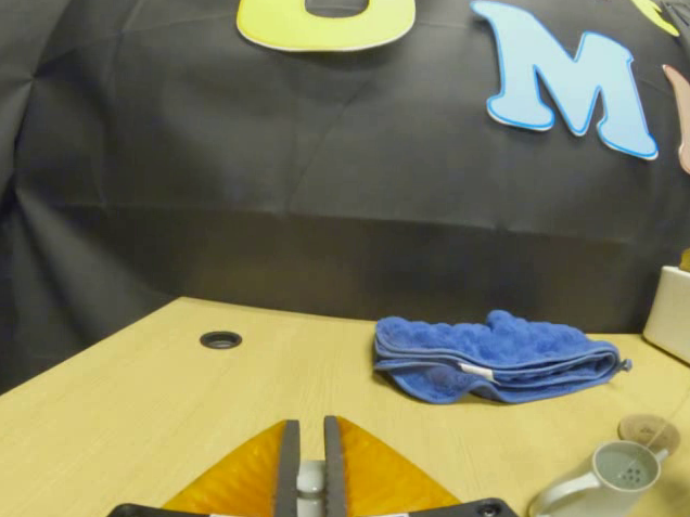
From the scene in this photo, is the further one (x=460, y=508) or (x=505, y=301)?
(x=505, y=301)

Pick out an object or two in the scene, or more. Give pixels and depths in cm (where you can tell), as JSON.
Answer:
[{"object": "small pale box", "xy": [682, 307]}, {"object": "teapot lid", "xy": [310, 492]}, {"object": "counter", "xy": [136, 415], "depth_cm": 24.2}, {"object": "round coaster", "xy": [648, 433]}, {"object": "folded blue towel", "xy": [493, 356], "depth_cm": 39.4}]

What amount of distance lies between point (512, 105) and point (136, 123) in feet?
2.047

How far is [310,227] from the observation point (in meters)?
0.532

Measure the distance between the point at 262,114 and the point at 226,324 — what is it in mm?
381

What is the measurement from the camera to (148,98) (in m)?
0.458

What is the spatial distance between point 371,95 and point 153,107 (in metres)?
0.358

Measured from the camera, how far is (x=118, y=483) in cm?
15.5

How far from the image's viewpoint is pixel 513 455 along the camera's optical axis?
0.784 ft

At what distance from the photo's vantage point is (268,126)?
49.9 cm

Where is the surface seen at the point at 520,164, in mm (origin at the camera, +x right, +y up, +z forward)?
(283, 172, 490)

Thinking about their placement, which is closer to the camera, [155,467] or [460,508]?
[460,508]

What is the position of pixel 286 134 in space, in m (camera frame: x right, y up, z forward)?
(-0.086, 0.219, 0.503)

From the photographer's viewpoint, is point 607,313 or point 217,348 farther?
point 607,313

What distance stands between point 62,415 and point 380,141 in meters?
0.563

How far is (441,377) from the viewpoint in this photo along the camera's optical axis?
355mm

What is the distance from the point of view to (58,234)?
0.474m

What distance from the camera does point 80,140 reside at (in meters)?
0.453
